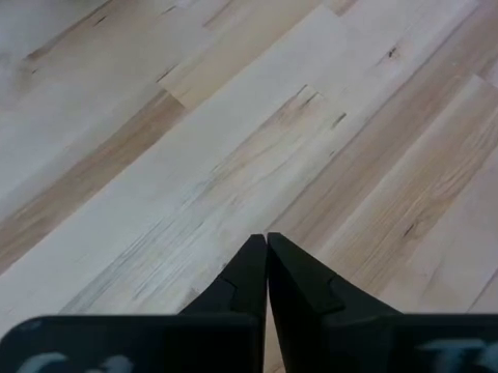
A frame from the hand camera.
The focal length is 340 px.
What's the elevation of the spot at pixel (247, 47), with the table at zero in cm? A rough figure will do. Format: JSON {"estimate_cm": 0}
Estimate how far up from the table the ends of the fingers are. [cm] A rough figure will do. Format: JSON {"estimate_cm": 11}
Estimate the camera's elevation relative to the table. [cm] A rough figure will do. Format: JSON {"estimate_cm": 21}
